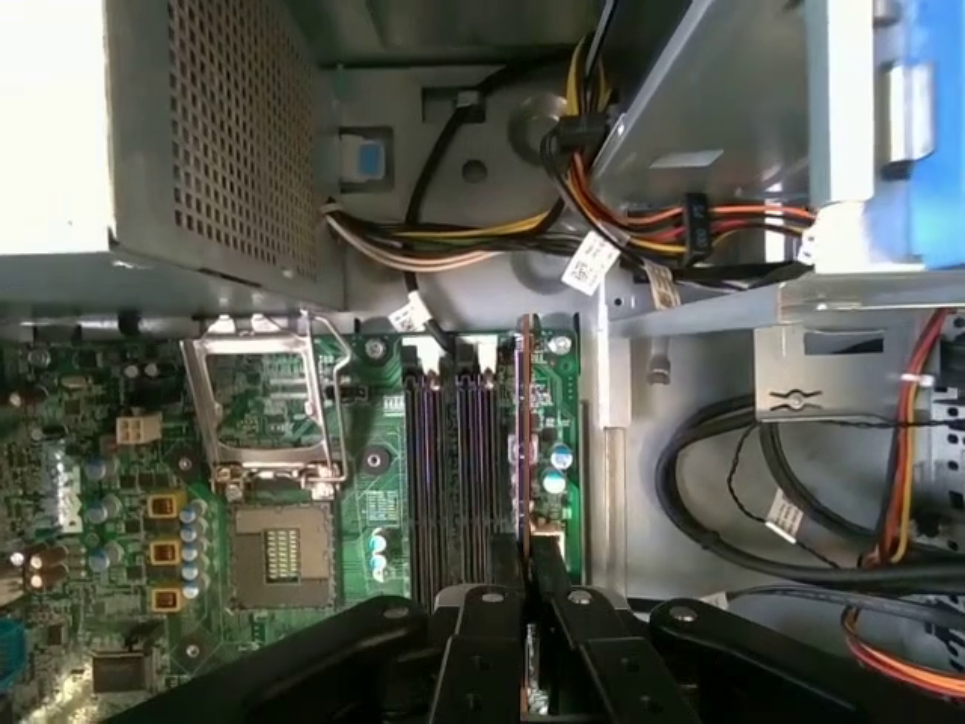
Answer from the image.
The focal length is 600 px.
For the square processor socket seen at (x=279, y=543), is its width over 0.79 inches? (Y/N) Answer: Y
